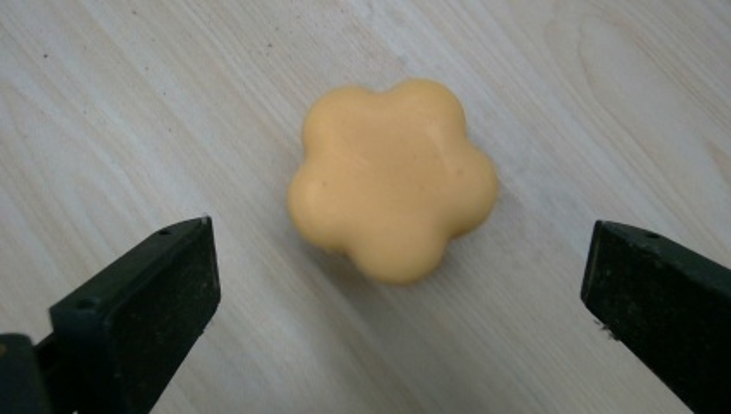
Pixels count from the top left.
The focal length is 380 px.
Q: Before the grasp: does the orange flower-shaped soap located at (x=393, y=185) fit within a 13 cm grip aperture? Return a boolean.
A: True
